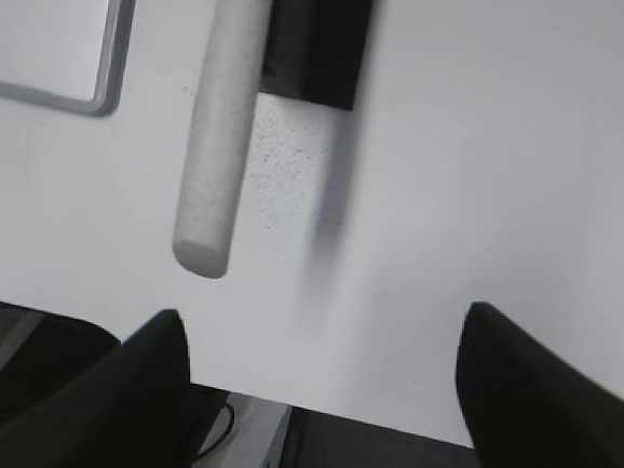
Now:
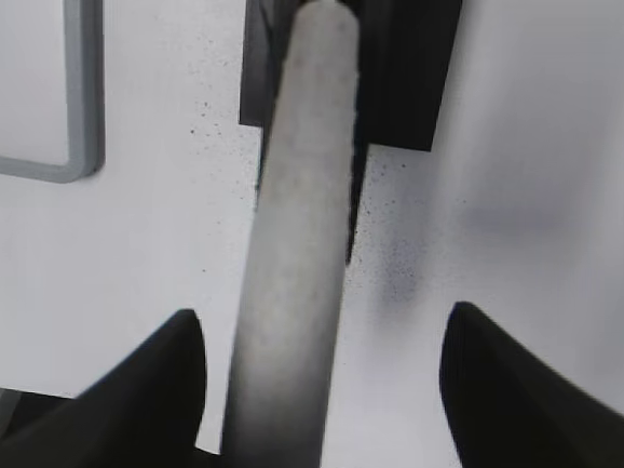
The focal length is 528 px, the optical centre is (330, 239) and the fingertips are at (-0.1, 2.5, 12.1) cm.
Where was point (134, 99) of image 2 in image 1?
[150, 57]
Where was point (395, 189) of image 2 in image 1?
[328, 140]
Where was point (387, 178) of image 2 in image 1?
[322, 132]
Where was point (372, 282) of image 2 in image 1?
[309, 215]
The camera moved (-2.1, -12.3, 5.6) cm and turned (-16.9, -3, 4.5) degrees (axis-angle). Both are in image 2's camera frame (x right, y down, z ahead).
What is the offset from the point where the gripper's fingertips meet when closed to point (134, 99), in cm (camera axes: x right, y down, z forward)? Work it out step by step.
Same point in image 1: (150, 57)
Lens distortion: small
With the camera's turn undone = (150, 57) rotated by (16.9, 3, -4.5) degrees = (132, -120)
Shift in y = -120 - 99 = -219 px
Pixels from centre = -120 - 239 = -359 px
Depth = (focal length × move down - pixels from centre × move ahead) / shift = (528 × (-12.3) - (-359) × 5.6) / (-219) = (-6494.4 - (-2010.4)) / (-219) = -4484 / (-219) = 20.5 cm
Right of the camera = (x - centre x) × depth / focal length = (134 - 330) × 20.5 / 528 = -7.6 cm
Down from the camera = (y - centre y) × depth / focal length = (99 - 239) × 20.5 / 528 = -5.4 cm
From the fingertips = (right, down, depth) - fingertips = (-7.6, -5.4, 20.5) - (-0.1, 2.5, 12.1) = (-7.5, -7.9, 8.4) cm
Would the fingertips close on that exact spot? no
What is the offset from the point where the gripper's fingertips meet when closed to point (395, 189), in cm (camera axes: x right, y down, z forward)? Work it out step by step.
Same point in image 1: (328, 140)
Lens distortion: small
With the camera's turn undone = (328, 140) rotated by (16.9, 3, -4.5) degrees = (342, -37)
Shift in y = -37 - 189 = -226 px
Pixels from centre = -37 - 239 = -276 px
Depth = (focal length × move down - pixels from centre × move ahead) / shift = (528 × (-12.3) - (-276) × 5.6) / (-226) = (-6494.4 - (-1545.6)) / (-226) = -4948.8 / (-226) = 21.9 cm
Right of the camera = (x - centre x) × depth / focal length = (395 - 330) × 21.9 / 528 = 2.7 cm
Down from the camera = (y - centre y) × depth / focal length = (189 - 239) × 21.9 / 528 = -2.1 cm
From the fingertips = (right, down, depth) - fingertips = (2.7, -2.1, 21.9) - (-0.1, 2.5, 12.1) = (2.8, -4.6, 9.8) cm
Would the fingertips close on that exact spot? no
